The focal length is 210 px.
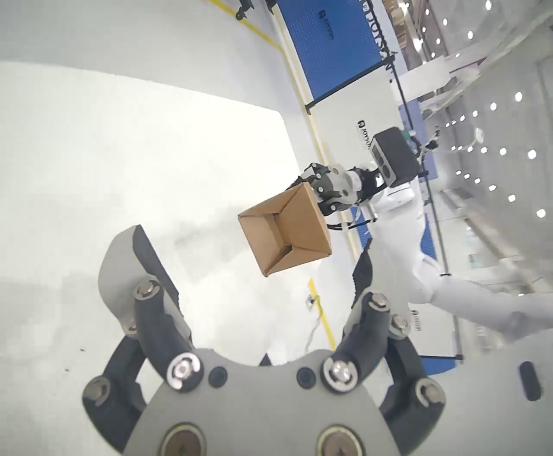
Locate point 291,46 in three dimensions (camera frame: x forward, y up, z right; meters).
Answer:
(2.817, 2.632, 0.387)

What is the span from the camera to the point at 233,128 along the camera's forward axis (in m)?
0.523

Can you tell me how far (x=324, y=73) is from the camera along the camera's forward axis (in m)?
2.721

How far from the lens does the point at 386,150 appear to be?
24.2 centimetres

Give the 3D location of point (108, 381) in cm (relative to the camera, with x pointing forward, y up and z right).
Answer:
(6.6, -5.1, -5.3)

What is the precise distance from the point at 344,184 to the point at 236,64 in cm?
201.4

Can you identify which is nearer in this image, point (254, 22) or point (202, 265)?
point (202, 265)

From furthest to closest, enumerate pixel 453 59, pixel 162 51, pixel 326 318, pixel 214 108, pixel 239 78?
pixel 453 59 > pixel 326 318 > pixel 239 78 > pixel 162 51 > pixel 214 108

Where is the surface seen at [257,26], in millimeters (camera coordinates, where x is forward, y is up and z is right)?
(2281, 2399, -76)

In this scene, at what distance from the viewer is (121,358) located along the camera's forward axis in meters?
0.075

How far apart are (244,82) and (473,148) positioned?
5566 millimetres

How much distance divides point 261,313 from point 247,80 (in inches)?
81.54

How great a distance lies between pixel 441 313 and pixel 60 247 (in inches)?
161.70

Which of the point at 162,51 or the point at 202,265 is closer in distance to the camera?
the point at 202,265

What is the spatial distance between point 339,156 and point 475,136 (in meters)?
3.951

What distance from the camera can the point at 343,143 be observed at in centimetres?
292.4

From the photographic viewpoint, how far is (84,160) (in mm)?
250

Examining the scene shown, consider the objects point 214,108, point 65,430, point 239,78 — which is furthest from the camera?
point 239,78

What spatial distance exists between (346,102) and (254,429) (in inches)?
133.53

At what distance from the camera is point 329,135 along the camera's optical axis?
2.990 metres

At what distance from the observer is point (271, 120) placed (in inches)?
27.53

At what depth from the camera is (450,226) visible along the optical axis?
145.25 inches

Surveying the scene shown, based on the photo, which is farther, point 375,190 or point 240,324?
point 240,324
